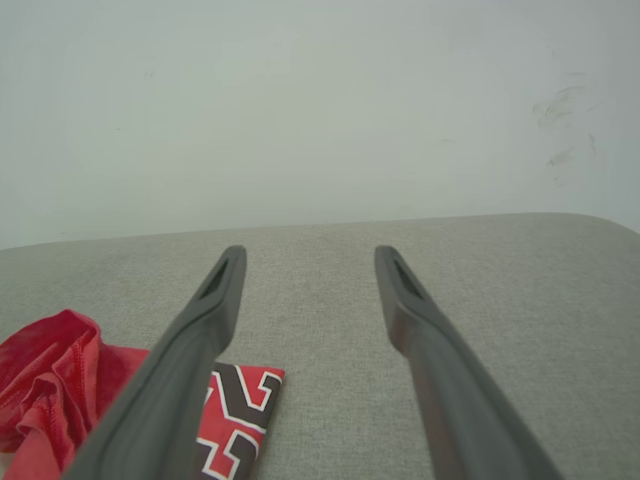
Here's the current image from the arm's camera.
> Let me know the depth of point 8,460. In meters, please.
0.169 meters
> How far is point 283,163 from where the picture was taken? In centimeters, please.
65.9 centimeters
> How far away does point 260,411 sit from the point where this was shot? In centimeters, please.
20.8 centimeters
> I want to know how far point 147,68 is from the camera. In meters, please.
0.600 meters
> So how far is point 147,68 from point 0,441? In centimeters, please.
63.9 centimeters
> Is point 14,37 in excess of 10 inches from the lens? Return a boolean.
true
